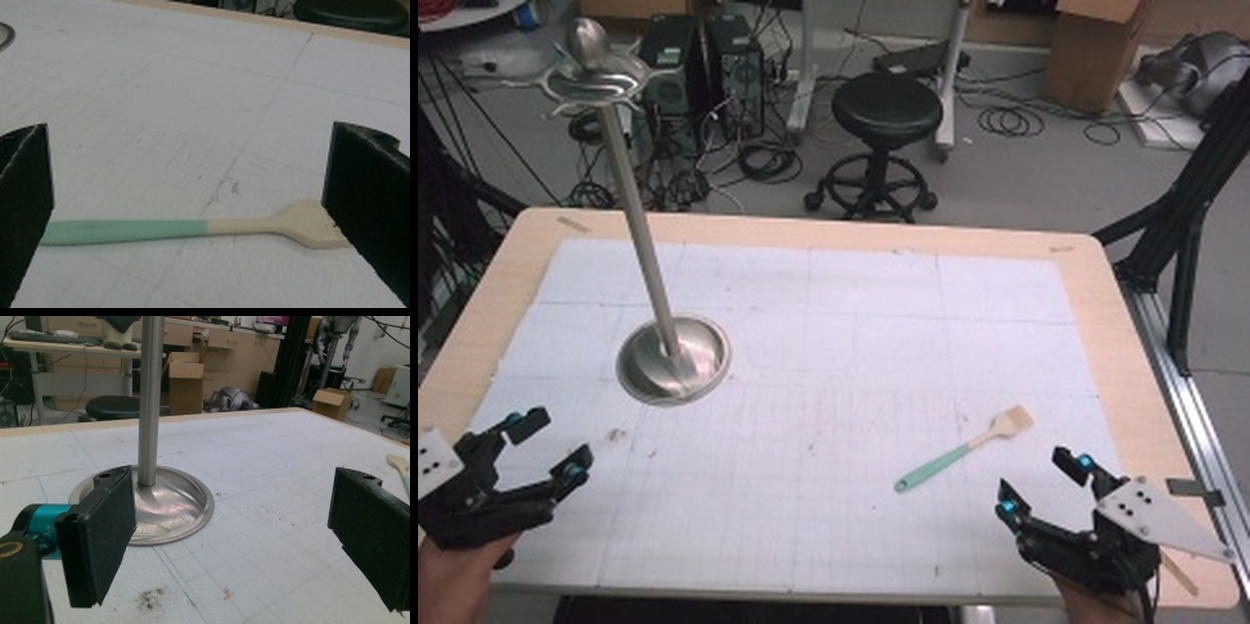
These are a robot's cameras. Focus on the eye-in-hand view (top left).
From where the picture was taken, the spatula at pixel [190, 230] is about 9.1 in away.
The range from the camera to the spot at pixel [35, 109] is 12.7 in.
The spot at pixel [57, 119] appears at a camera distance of 12.3 in.
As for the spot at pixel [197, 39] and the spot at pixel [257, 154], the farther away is the spot at pixel [197, 39].
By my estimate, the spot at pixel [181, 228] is 9.1 in from the camera.
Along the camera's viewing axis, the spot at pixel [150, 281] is 8.0 in out.
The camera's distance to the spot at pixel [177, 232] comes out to 9.0 in.
